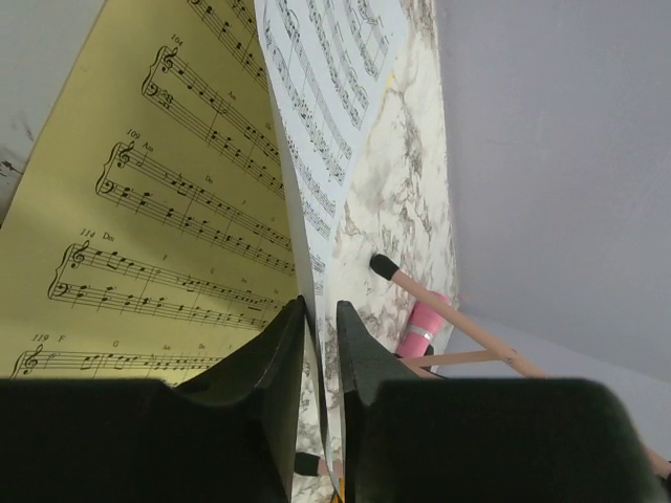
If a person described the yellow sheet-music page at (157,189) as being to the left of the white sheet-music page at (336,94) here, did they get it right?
yes
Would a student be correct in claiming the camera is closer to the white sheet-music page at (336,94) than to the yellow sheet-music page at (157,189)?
no
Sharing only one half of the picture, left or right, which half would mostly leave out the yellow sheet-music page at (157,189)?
right
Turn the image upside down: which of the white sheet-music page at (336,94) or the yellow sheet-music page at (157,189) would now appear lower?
the white sheet-music page
